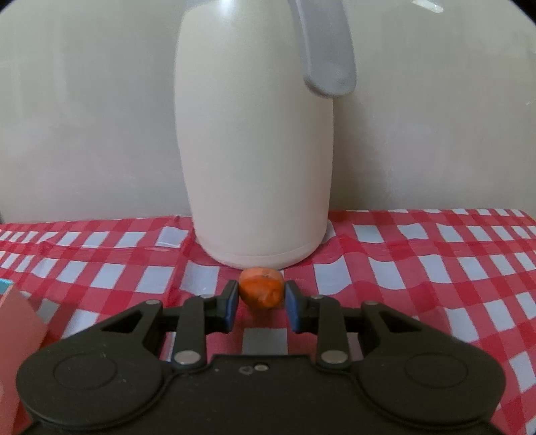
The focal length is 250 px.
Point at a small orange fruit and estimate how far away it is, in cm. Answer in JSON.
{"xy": [260, 288], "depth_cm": 14.1}
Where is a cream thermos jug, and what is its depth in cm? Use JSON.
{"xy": [255, 161], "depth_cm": 15.9}
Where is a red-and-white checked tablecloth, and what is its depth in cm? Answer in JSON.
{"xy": [436, 268], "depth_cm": 19.0}
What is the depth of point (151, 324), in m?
0.072
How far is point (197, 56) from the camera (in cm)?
13.0
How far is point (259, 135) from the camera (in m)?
0.149
